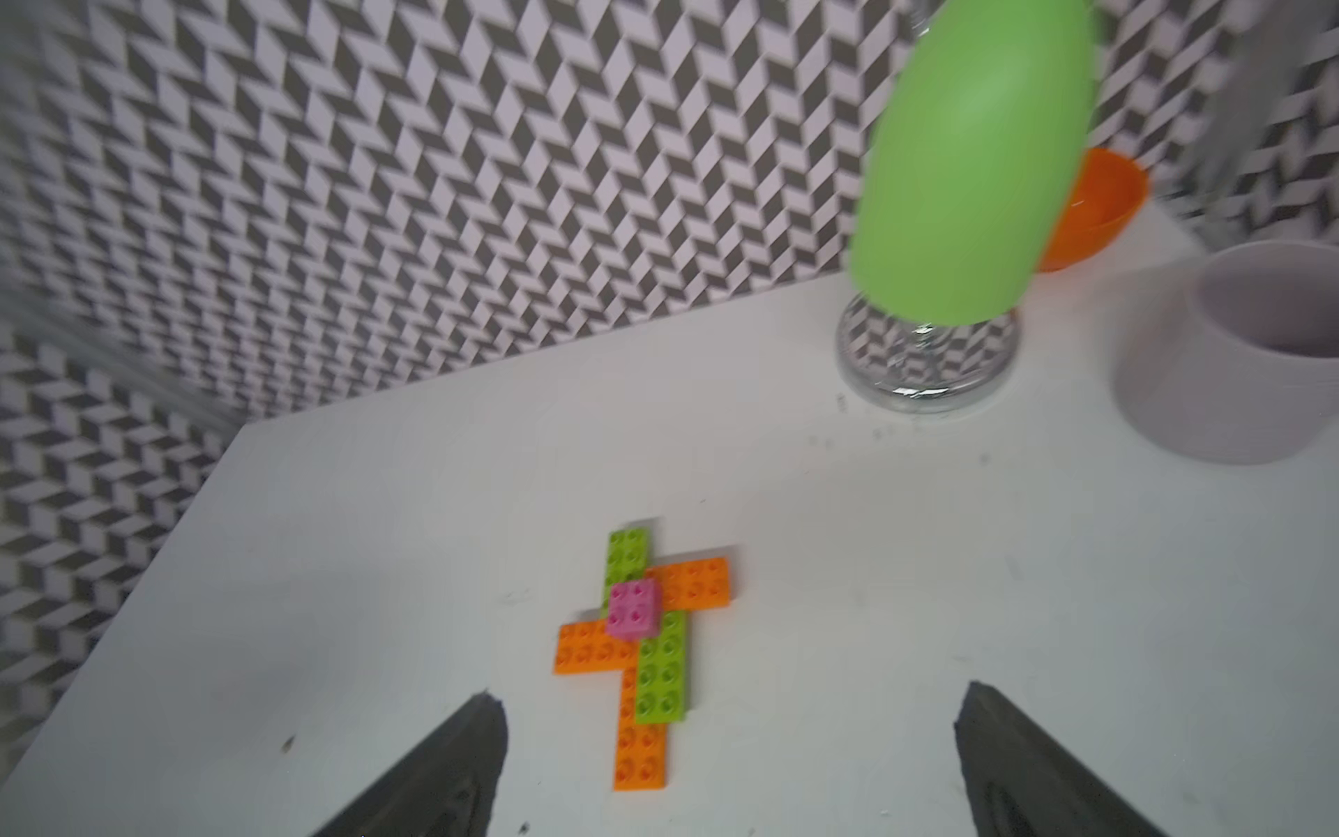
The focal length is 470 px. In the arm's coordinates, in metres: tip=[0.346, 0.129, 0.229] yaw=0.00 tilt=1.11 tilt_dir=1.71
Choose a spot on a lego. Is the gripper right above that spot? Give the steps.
Lego: pixel (638, 629)
Going straight down, the gripper lands at: (794, 759)
Error right in the picture ≈ -0.085 m
Error up in the picture ≈ 0.063 m
Picture right, in the arm's axes = (cos(yaw), sin(yaw)) = (cos(0.00), sin(0.00)) = (1.000, 0.000)
Picture up, in the arm's axes = (-sin(yaw), cos(yaw)) = (0.000, 1.000)
Move = error right × picture right + error up × picture up = -0.085 × (1.000, 0.000) + 0.063 × (0.000, 1.000) = (-0.085, 0.063) m
New position = tip + move = (0.346, 0.129) + (-0.085, 0.063) = (0.261, 0.192) m
Length of the move = √((-0.085)² + 0.063²) = 0.106 m
Lined up (within 0.02 m)? 0.106 ≥ 0.02, so no
